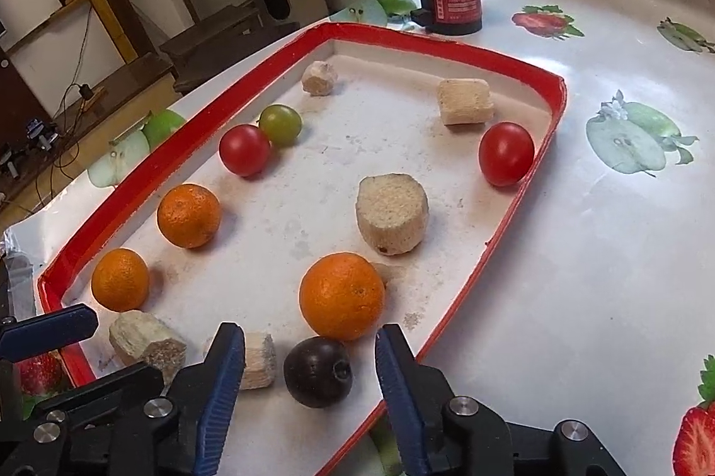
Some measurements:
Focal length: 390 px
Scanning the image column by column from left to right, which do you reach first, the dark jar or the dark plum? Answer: the dark plum
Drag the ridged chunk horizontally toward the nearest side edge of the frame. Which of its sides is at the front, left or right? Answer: left
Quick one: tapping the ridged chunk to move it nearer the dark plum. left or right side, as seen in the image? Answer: left
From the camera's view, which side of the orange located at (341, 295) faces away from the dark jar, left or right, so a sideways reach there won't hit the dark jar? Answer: left
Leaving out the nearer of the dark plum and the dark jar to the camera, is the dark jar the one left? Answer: yes
